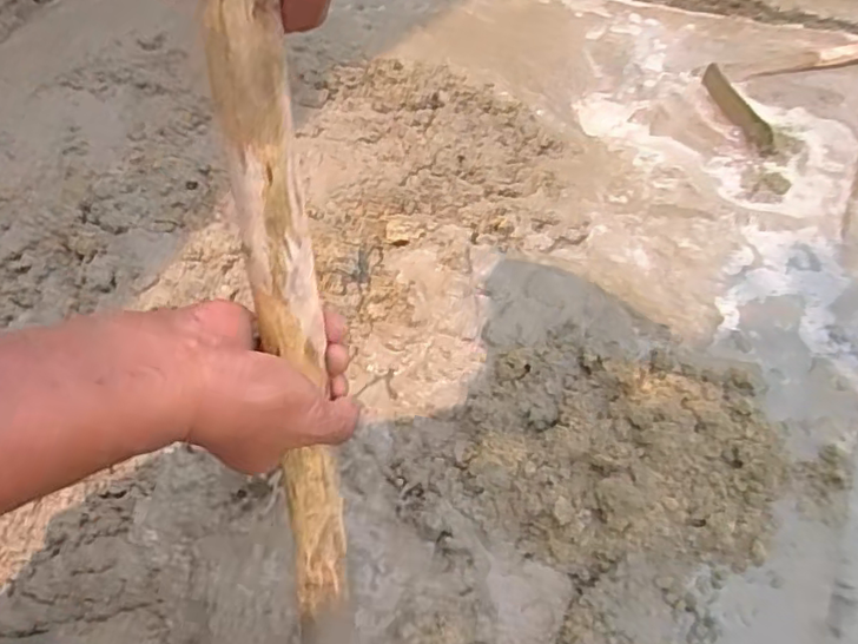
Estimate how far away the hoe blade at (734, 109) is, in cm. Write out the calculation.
Endpoints: (704, 70), (773, 152)
Physical size ~ 17.7 cm
Size in the image = sqrt((773 - 704)**2 + (152 - 70)**2) = 107 px
Focal length ~ 710 px
Depth = focal length * physical size / size in the image = 710 * 17.7 / 107 = 117.4 cm
